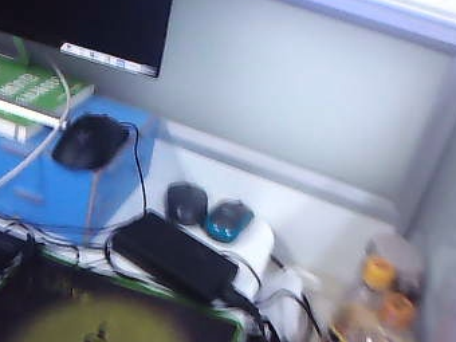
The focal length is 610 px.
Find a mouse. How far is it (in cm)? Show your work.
Location: (89, 142)
Edges: (67, 126), (111, 159)
Size in the image = √((111 - 67)² + (159 - 126)²) = 55 px
Physical size ≈ 6.9 cm
Distance = focal length · physical size / size in the image = 610 · 6.9 / 55 = 76.5 cm
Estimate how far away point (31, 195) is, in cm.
79.2
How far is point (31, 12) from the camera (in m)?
0.813
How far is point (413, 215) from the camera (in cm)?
88.0
